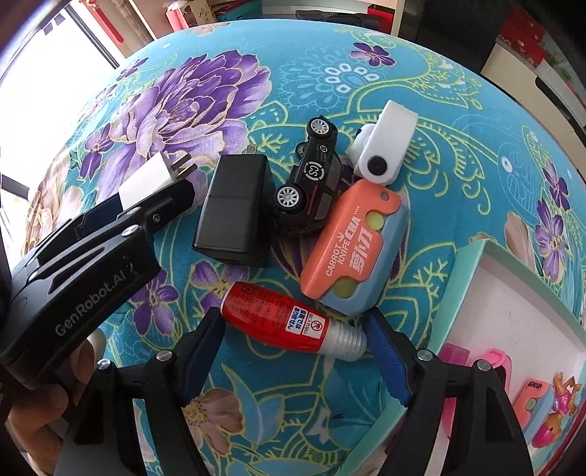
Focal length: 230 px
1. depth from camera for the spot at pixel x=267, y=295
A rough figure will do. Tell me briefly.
108 mm, roughly.
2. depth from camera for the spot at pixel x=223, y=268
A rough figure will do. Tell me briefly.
128 mm, roughly.
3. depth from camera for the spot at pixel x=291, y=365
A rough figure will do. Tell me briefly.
114 mm, roughly.
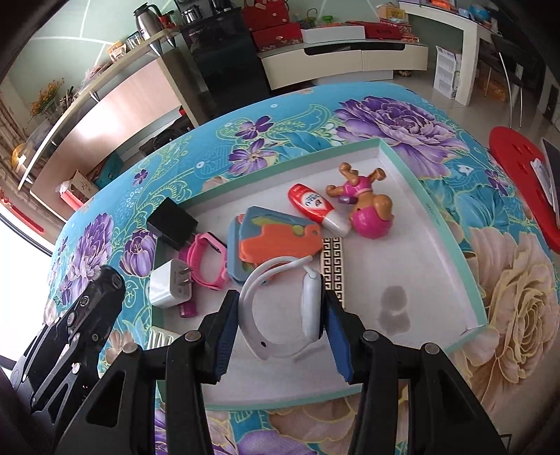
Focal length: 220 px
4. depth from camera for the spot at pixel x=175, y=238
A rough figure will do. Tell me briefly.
219 mm, roughly.
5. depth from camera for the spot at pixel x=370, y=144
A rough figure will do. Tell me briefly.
223 mm, roughly.
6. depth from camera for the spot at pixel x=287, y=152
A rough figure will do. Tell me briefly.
280 mm, roughly.
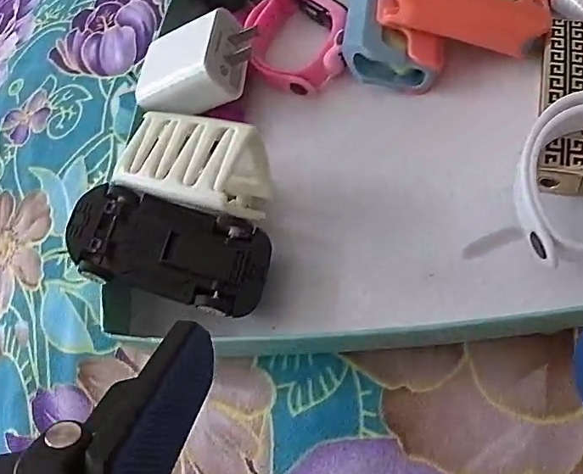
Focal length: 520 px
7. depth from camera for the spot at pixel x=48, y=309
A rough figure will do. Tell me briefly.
225 mm, roughly.
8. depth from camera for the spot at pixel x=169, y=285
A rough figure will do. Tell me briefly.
177 mm, roughly.
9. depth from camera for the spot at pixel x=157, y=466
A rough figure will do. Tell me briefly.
88 mm, roughly.
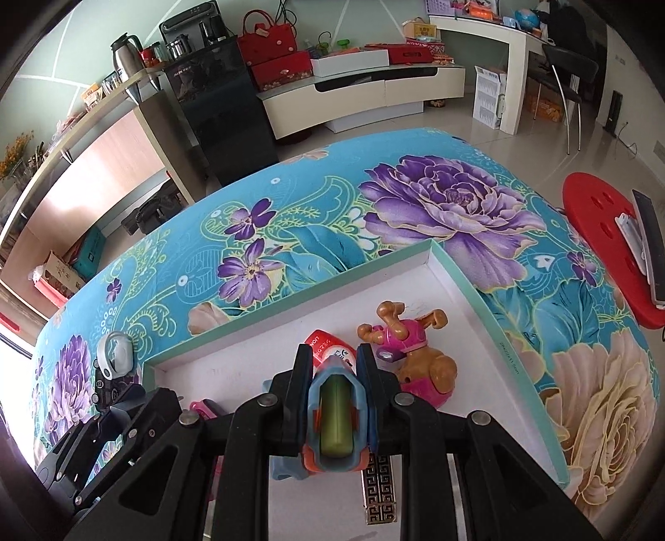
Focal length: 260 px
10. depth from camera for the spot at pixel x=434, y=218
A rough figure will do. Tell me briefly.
242 mm, roughly.
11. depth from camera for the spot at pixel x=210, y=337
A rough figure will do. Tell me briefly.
198 mm, roughly.
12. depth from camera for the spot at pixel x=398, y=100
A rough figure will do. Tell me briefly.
1122 mm, roughly.
